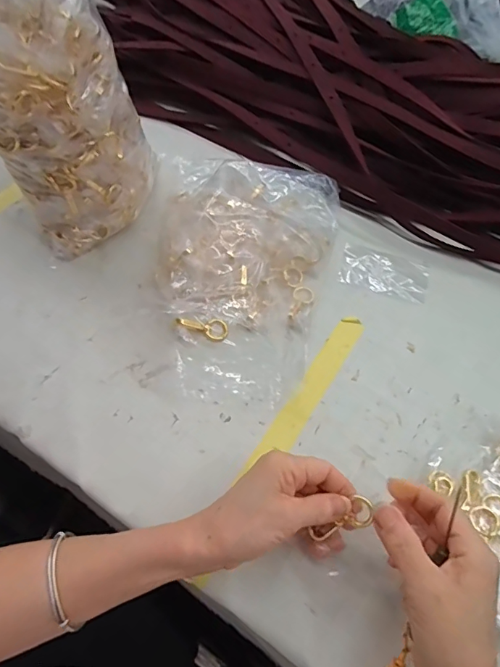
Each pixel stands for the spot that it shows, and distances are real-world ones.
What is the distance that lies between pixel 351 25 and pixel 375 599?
1.952ft

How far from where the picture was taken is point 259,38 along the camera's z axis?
1.770ft

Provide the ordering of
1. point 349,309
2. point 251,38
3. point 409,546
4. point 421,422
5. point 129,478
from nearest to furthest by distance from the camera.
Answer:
point 409,546 < point 129,478 < point 421,422 < point 349,309 < point 251,38

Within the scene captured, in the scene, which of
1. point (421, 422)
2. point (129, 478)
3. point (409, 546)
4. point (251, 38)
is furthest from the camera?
point (251, 38)

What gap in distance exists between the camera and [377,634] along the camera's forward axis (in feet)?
1.024

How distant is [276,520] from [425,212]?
386 mm

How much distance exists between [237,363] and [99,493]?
0.512 ft

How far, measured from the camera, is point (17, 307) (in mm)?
419

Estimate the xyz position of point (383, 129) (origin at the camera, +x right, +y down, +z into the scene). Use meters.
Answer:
(0.153, -0.234, 0.508)

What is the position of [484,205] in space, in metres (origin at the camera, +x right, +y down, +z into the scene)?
(0.263, -0.144, 0.497)

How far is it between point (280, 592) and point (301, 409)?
141 millimetres

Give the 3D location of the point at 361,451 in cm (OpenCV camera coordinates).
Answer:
(9.4, 10.0, 37.6)

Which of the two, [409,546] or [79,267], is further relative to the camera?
[79,267]

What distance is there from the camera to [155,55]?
56.0cm

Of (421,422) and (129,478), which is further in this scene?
(421,422)

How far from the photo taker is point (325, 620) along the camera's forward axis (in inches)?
12.51

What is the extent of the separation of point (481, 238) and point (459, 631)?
38.1 centimetres

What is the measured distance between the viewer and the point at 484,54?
22.03 inches

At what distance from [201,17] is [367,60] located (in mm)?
221

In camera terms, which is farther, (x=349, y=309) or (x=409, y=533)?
(x=349, y=309)

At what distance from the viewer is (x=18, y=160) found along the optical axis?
37.3 centimetres

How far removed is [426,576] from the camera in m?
0.251

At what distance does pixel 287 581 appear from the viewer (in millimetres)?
323
